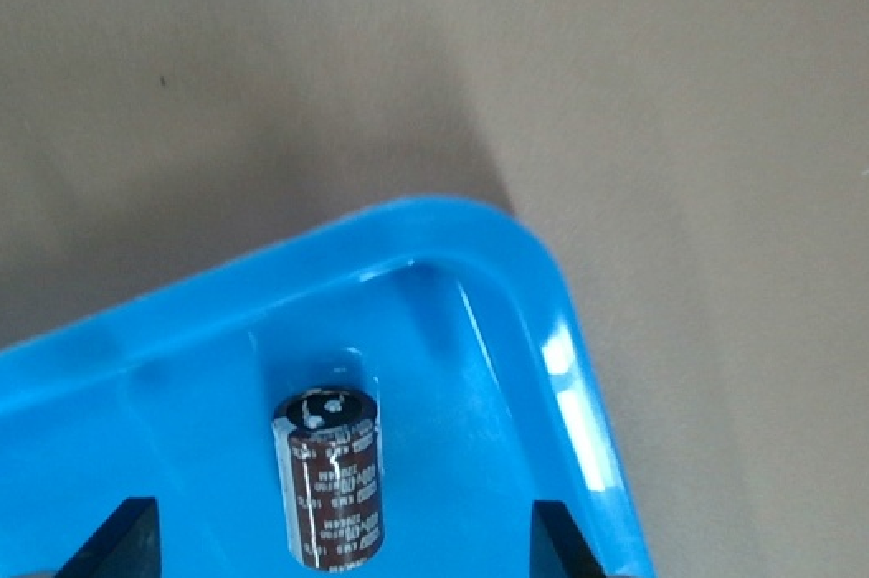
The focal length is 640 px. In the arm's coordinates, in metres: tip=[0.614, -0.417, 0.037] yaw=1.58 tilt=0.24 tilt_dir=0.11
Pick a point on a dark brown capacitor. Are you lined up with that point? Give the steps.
Dark brown capacitor: pixel (334, 479)
Going straight down, the gripper lands at: (346, 504)
Error right in the picture ≈ -0.003 m
Error up in the picture ≈ 0.009 m
Picture right, in the arm's axes = (cos(yaw), sin(yaw)) = (cos(1.58), sin(1.58)) = (-0.009, 1.000)
Picture up, in the arm's axes = (-sin(yaw), cos(yaw)) = (-1.000, -0.009)
Move = error right × picture right + error up × picture up = -0.003 × (-0.009, 1.000) + 0.009 × (-1.000, -0.009) = (-0.009, -0.003) m
Target = tip + move = (0.614, -0.417) + (-0.009, -0.003) = (0.605, -0.420) m
Length of the move = √((-0.009)² + (-0.003)²) = 0.009 m
Lined up (within 0.02 m)? 0.009 < 0.02, so yes
